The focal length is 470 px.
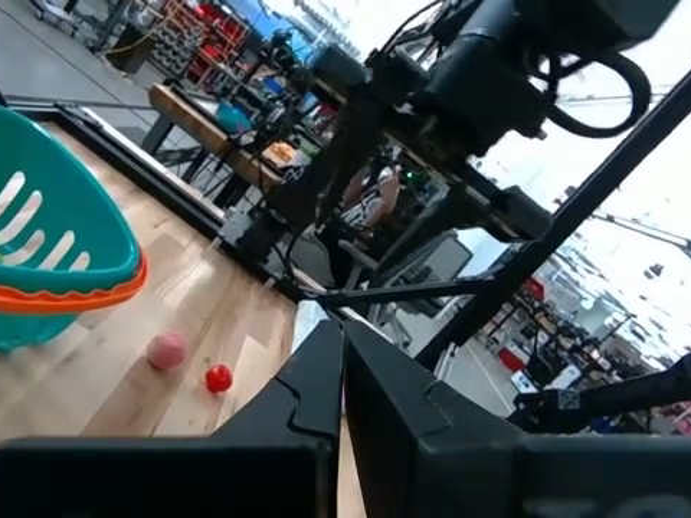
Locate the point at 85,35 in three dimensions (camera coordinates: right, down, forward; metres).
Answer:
(-2.475, -2.135, 4.233)

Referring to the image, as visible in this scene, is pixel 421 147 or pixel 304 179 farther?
pixel 304 179

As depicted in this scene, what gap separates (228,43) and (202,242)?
4177 mm

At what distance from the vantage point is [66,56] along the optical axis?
3738 millimetres

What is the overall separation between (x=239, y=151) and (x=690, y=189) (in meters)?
3.932

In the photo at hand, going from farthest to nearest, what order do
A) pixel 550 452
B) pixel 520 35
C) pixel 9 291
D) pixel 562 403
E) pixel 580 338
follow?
pixel 580 338 > pixel 562 403 > pixel 520 35 > pixel 9 291 > pixel 550 452

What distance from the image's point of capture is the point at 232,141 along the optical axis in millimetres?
1750

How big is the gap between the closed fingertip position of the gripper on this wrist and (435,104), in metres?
0.235

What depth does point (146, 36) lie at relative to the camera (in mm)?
4267

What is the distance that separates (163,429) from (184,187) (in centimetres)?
58.3

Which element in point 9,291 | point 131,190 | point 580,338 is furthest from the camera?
point 580,338

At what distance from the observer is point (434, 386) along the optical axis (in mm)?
73

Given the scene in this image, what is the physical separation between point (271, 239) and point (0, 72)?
9.649 feet

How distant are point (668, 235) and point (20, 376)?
16.315ft

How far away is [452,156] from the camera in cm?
31.3

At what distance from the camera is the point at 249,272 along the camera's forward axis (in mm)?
761

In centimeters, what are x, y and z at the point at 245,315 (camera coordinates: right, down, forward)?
(-13.5, 7.6, 61.7)

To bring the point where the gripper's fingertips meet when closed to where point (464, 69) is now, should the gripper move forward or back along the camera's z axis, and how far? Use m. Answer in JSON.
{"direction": "forward", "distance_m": 0.189}

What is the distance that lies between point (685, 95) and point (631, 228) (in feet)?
13.944

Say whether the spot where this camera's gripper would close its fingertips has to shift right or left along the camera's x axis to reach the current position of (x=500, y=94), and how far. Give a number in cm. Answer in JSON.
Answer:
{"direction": "right", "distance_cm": 9.5}

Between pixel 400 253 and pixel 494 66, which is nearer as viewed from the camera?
pixel 494 66

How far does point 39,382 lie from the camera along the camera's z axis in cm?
30.5

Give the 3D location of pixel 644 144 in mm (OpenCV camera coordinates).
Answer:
(455, -175, 750)

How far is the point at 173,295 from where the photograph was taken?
527 mm

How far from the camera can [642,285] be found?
438.2 cm

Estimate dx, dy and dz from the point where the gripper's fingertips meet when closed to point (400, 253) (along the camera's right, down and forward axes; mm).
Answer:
(41, -24, 253)

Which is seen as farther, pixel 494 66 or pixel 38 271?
pixel 494 66
